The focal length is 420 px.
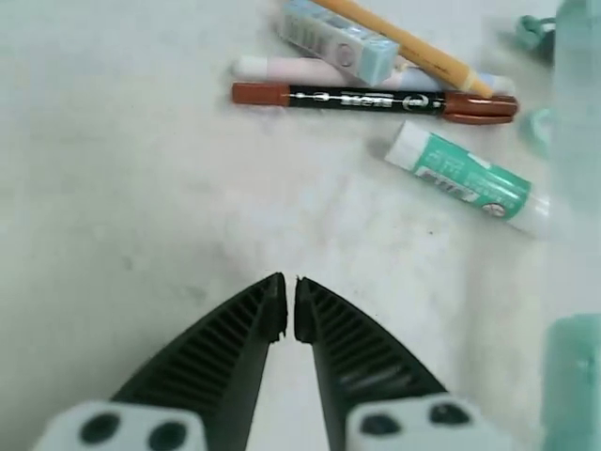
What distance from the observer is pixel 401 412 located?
0.248 ft

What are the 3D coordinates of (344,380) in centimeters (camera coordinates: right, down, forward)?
(0.7, 3.2, 8.9)

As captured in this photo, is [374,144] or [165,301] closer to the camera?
[165,301]

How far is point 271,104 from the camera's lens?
181 millimetres

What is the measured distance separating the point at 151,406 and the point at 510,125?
0.667 ft

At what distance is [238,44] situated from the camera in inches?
7.88

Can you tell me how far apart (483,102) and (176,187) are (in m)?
0.139

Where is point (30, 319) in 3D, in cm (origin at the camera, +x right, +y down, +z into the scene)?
(-9.4, 3.1, 14.2)

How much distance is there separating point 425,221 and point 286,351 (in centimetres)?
8.1

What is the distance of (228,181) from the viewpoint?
17.3cm

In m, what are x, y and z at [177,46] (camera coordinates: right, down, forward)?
(-0.061, -0.082, 0.194)

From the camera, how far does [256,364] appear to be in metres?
0.112

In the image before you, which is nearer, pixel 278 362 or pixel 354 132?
pixel 278 362

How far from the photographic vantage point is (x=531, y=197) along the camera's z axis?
173 millimetres

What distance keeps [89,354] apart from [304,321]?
0.250 feet

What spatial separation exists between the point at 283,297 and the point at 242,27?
0.140 m

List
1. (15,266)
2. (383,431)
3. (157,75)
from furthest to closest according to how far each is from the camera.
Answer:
(157,75) > (15,266) > (383,431)

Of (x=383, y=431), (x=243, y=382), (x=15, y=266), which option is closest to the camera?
(x=383, y=431)

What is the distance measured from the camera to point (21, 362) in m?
0.137

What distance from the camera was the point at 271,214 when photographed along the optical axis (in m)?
0.171

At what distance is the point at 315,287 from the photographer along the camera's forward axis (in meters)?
0.127

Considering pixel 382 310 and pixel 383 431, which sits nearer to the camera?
pixel 383 431

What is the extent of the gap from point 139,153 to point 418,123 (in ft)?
0.410
